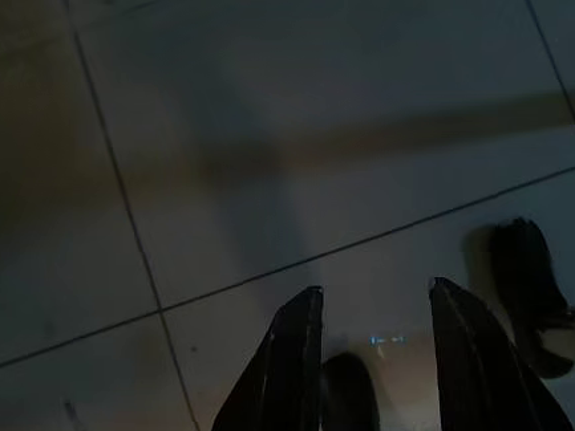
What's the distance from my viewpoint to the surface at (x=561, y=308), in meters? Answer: 0.617 meters
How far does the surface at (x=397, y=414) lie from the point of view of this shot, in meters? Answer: 0.640 meters
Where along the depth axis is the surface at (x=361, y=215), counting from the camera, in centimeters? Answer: 67.8 centimeters
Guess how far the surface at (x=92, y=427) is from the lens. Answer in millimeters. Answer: 664 millimeters
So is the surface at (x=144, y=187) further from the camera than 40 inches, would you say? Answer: no
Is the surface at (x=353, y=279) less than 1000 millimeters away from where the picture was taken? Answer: yes
